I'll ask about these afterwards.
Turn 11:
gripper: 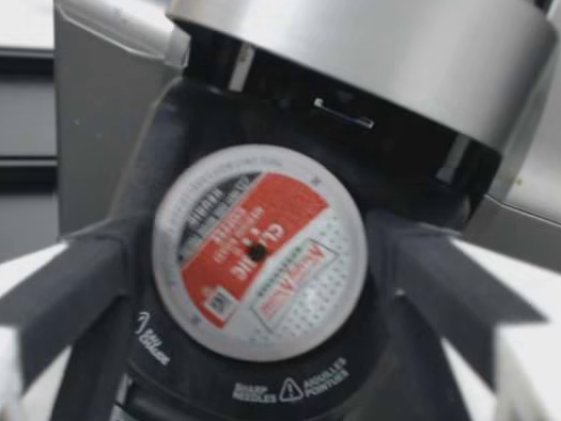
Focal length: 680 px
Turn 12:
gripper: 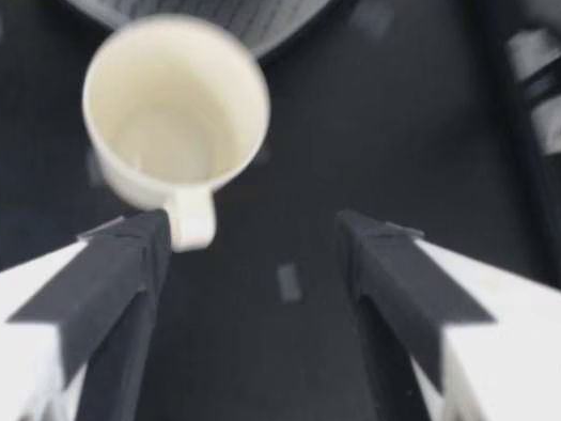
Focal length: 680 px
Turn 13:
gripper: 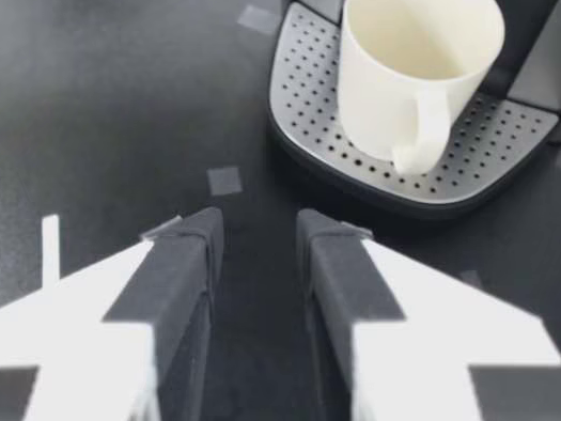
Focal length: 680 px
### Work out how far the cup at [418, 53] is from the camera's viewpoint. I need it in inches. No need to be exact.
16 in

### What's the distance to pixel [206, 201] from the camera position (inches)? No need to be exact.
17 in

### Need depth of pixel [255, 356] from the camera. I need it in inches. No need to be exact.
15 in

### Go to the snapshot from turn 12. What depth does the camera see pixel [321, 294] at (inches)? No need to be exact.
15 in

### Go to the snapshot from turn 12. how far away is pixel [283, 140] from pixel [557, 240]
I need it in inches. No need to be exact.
7 in

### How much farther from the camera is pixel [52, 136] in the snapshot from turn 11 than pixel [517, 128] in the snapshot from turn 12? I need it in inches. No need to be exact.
8 in

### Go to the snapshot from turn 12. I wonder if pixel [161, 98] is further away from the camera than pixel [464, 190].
no

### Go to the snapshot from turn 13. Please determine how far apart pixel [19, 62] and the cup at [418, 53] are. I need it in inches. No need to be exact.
11 in

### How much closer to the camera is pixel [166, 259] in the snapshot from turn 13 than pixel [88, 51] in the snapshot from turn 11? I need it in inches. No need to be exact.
6 in

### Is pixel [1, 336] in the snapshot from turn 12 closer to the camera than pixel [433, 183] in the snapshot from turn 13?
yes

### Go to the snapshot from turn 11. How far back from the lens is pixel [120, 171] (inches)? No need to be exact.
11 in

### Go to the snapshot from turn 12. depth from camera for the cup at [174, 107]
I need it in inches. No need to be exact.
14 in

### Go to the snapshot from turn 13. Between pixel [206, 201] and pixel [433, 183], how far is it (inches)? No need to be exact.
5 in

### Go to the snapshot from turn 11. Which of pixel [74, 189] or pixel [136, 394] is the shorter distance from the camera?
pixel [74, 189]

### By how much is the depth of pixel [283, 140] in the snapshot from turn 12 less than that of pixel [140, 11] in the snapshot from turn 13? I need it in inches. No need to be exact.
4 in

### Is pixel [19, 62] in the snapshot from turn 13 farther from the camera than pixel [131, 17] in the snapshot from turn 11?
yes

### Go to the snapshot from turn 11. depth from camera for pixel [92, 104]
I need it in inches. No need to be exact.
11 in

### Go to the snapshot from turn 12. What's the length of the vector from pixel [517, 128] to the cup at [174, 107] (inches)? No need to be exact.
8 in

